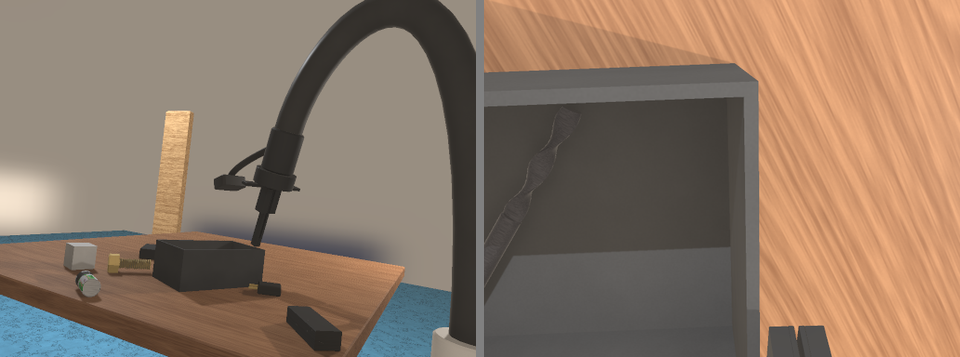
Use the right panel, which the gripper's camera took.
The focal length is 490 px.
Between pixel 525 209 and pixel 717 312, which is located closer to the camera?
pixel 525 209

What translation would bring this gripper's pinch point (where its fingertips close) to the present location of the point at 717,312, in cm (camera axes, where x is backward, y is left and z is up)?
(-7.2, 1.9, -1.2)

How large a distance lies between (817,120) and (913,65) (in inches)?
1.49

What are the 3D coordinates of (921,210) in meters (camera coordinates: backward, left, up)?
(-0.189, -0.076, -0.012)

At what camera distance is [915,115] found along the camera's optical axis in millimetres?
178

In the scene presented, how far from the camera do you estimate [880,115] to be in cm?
17.8

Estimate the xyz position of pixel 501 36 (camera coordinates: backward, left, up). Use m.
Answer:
(-0.163, 0.075, 0.048)

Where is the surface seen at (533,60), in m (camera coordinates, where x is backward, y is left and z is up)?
(-0.166, 0.065, 0.041)

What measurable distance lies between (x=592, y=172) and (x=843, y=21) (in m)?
0.10

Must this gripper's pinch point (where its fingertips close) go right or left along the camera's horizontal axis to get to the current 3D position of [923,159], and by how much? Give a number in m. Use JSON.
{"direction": "right", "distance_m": 0.057}

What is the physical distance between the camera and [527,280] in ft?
0.61

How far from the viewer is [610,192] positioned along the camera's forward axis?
6.99 inches

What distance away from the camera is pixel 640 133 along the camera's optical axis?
0.564 feet

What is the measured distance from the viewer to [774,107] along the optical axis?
17.5 cm

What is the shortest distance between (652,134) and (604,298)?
0.07 metres

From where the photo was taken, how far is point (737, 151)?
0.13 meters

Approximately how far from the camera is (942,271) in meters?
0.20

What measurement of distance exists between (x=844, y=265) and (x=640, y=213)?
0.08 m

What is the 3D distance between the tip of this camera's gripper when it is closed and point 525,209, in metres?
0.11

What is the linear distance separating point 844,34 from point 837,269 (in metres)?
0.09

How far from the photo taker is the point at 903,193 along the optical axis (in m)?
0.19

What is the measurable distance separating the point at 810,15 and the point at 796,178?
0.06 metres
